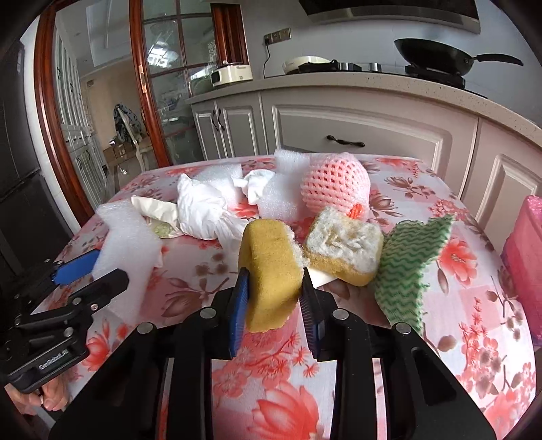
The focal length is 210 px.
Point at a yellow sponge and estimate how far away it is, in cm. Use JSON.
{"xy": [270, 253], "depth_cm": 11.5}
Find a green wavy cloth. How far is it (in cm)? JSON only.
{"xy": [413, 245], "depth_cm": 14.1}
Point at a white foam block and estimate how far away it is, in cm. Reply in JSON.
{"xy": [130, 248], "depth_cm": 14.6}
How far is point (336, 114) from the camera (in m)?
0.533
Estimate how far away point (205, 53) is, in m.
1.204
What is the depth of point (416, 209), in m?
0.256
